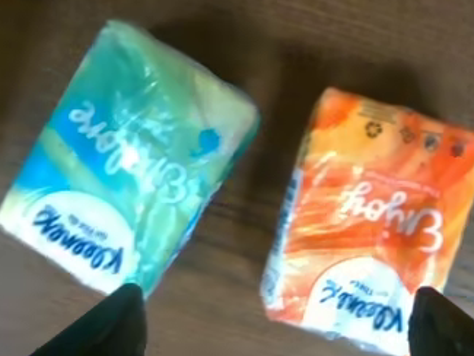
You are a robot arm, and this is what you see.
For my lab report, what is the width of the orange tissue pack located at 375,219? Roughly is fine.
approx. 52 mm

Depth estimate for the green Kleenex tissue pack located at 127,188, please. Roughly is fine.
approx. 142 mm

depth of the orange tissue pack located at 375,219
Roughly is fine.
approx. 141 mm

Tell me the distance between the green Kleenex tissue pack located at 127,188 and the orange tissue pack located at 375,219. Roughly is fine.
approx. 75 mm

